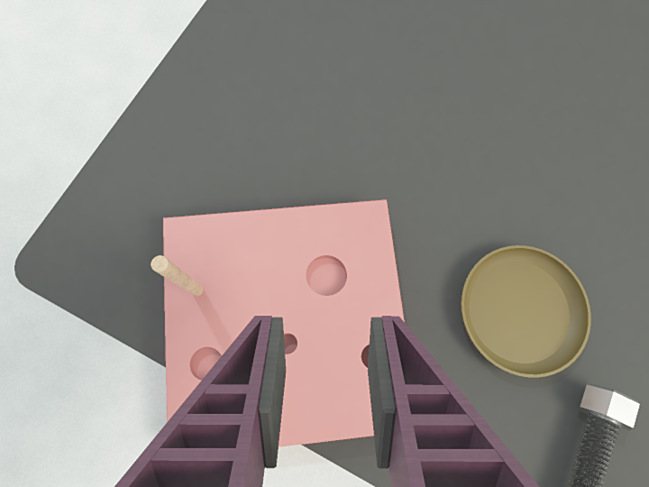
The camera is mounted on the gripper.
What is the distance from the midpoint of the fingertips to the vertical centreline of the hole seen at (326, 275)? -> about 1.2 inches
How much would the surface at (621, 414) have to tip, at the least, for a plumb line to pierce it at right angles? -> about 0°
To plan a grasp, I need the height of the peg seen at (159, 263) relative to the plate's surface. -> about 2.0 inches
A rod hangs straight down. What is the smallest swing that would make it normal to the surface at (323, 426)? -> about 0°
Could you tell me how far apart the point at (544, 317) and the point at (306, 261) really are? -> about 4.3 inches
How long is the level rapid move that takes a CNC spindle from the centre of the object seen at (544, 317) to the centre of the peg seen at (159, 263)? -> about 5.5 inches
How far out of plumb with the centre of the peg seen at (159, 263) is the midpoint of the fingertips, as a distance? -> about 2.1 inches
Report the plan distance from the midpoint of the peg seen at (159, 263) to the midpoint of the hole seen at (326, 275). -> about 2.1 inches
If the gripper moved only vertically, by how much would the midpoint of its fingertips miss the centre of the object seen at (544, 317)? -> about 3.7 inches
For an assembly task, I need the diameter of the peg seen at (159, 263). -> about 0.2 inches
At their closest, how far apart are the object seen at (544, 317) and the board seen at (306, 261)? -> about 1.1 inches
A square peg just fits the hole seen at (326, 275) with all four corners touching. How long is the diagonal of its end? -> about 0.7 inches
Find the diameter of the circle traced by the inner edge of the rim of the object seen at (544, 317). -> about 2.1 inches
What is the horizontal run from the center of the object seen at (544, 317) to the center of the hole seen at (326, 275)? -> about 3.5 inches
